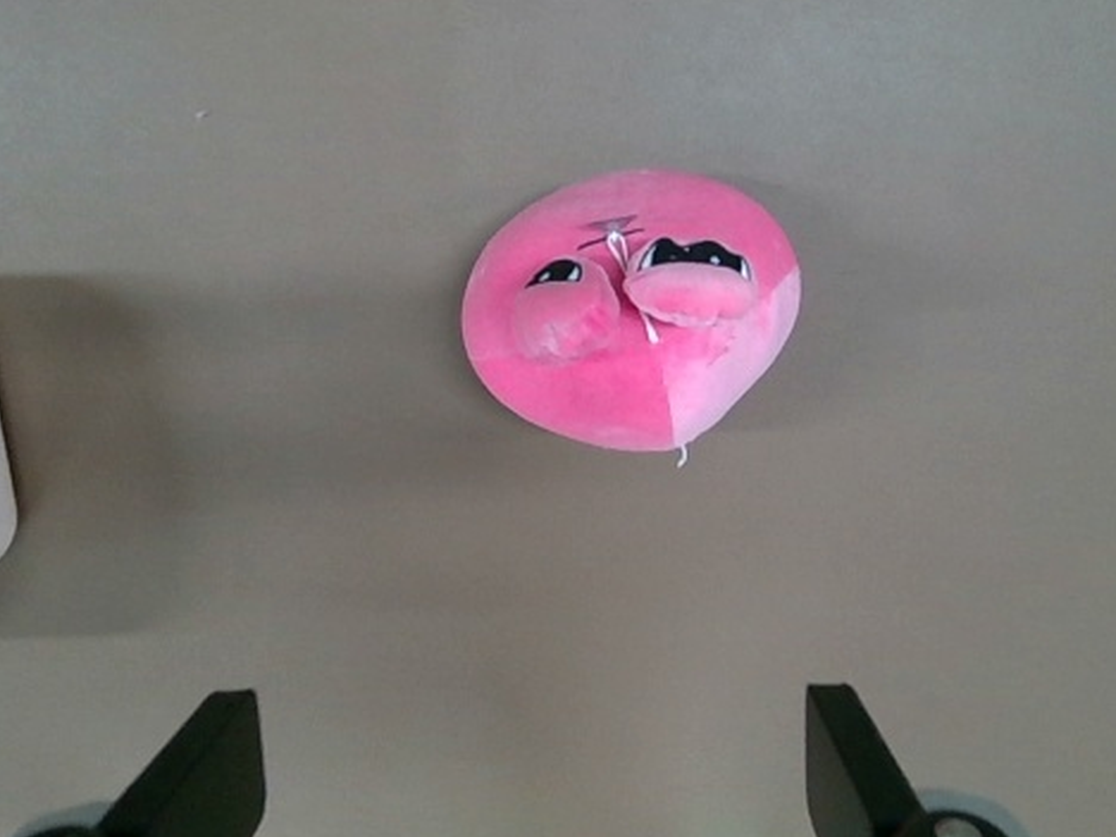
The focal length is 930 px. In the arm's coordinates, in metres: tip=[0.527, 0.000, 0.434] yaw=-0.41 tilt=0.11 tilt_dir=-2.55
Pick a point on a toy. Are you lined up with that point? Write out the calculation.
Toy: at (637, 304)
Going straight down, the gripper lands at: (604, 368)
Offset right in the picture ≈ 0.016 m
Offset up in the picture ≈ 0.034 m
Picture right, in the arm's axes = (cos(yaw), sin(yaw)) = (cos(-0.41), sin(-0.41)) = (0.917, -0.399)
Picture up, in the arm's axes = (-sin(yaw), cos(yaw)) = (0.399, 0.917)
Move = offset right · picture right + offset up · picture up = 0.016 · (0.917, -0.399) + 0.034 · (0.399, 0.917) = (0.028, 0.025) m
Target = tip + move = (0.527, 0.000) + (0.028, 0.025) = (0.555, 0.025) m
Distance to move = √(0.028² + 0.025²) = 0.038 m
Lined up (within 0.02 m)? 0.038 ≥ 0.02, so no
